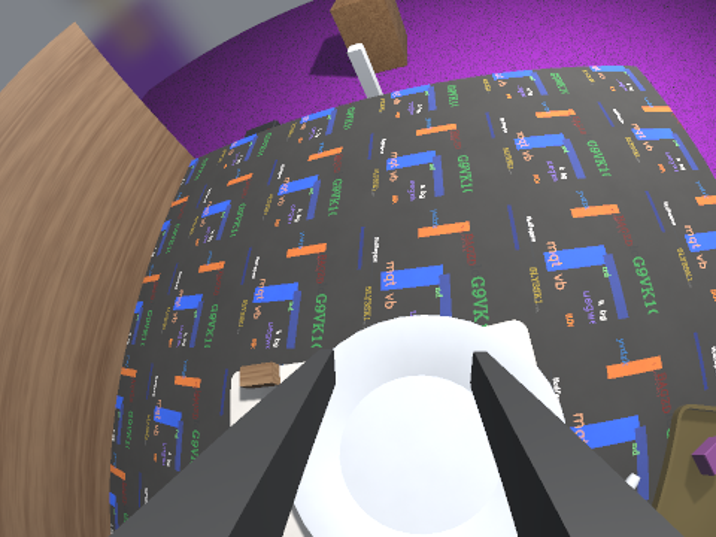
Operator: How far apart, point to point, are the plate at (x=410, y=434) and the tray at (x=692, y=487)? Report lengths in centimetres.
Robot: 27.3 centimeters
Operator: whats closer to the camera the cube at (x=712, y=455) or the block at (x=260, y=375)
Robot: The cube
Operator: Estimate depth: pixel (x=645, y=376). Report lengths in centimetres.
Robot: 21.3 centimeters
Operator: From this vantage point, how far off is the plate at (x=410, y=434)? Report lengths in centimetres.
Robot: 27.7 centimeters
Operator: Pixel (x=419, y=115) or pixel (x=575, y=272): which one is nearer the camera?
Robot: Pixel (x=575, y=272)
